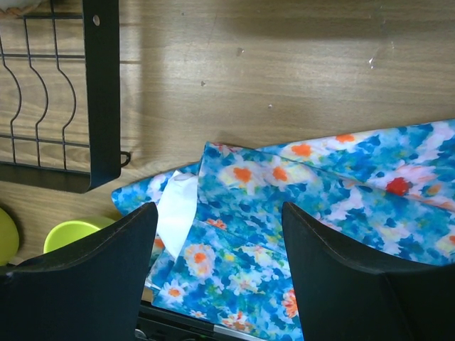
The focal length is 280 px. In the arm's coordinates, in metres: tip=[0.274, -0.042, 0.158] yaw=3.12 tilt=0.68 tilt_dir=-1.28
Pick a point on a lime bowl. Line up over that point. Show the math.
Lime bowl: pixel (72, 233)
Where the gripper would land: (254, 164)
Gap right in the image: about -0.208 m
Gap up in the image: about -0.087 m
Image right, in the arm's axes = (cos(yaw), sin(yaw)) = (cos(3.12), sin(3.12)) = (-1.000, 0.022)
Image up, in the arm's axes = (-sin(yaw), cos(yaw)) = (-0.022, -1.000)
Move = gap right * image right + gap up * image up = -0.208 * (-1.000, 0.022) + (-0.087) * (-0.022, -1.000) = (0.210, 0.082) m
Target = tip + move = (0.274, -0.042) + (0.210, 0.082) = (0.484, 0.040) m
Length of the move = sqrt(0.210^2 + 0.082^2) = 0.225 m
Lined up already (within 0.02 m)? 0.225 >= 0.02, so no
